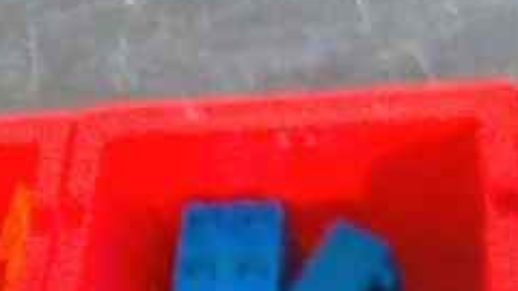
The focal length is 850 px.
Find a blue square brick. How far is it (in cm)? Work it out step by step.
Pixel: (229, 276)
Endpoints: (175, 268), (288, 268)
Apparent size = 288 - 175 = 113 px
True size: about 3.3 cm
Distance = focal length * true size / apparent size = 850 * 3.3 / 113 = 24.8 cm
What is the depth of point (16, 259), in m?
0.27
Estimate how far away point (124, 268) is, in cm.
24.6
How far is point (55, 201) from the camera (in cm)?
23.0
